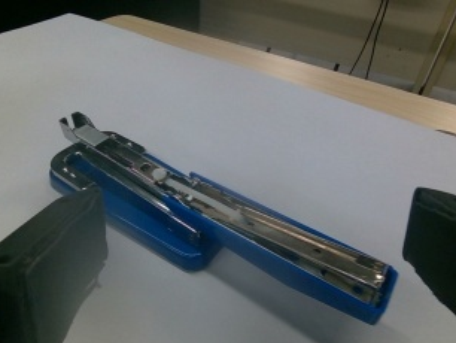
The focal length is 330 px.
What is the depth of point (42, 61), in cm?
37.4
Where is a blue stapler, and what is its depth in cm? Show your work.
Position in the image: (182, 214)
Opposite edges: (195, 271), (233, 192)
Apparent size = sqrt((233 - 195)^2 + (271 - 192)^2) = 88 px
Real size ≈ 4.7 cm
Depth = focal length * real size / apparent size = 330 * 4.7 / 88 = 17.6 cm
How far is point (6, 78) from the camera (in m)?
0.343
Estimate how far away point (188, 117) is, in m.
0.285
